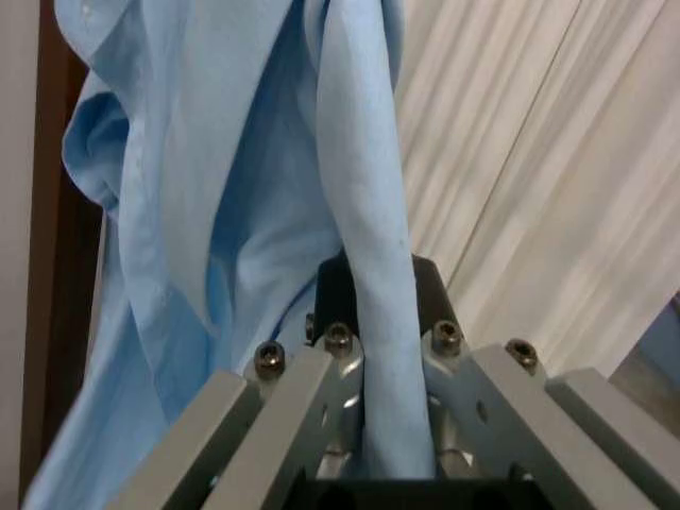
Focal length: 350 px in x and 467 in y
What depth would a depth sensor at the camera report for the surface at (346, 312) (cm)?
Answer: 10.4 centimetres
